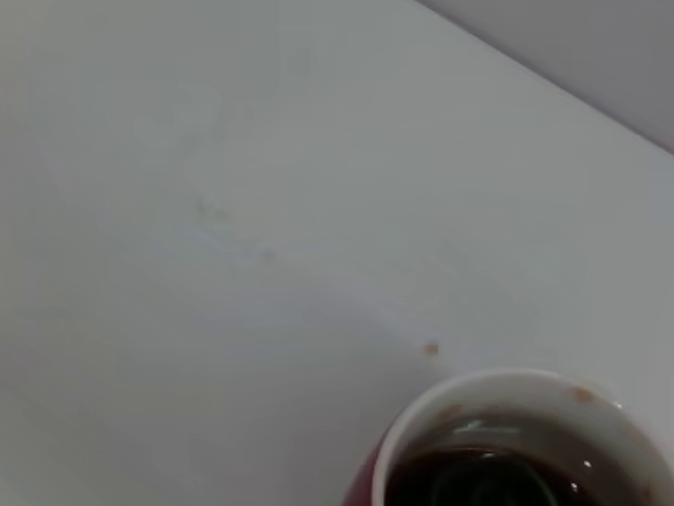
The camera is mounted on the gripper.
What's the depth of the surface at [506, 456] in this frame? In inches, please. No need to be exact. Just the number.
14
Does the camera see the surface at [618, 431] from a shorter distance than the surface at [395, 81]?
Yes.
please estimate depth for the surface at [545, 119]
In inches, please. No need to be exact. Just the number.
19
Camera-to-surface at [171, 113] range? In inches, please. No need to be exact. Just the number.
18
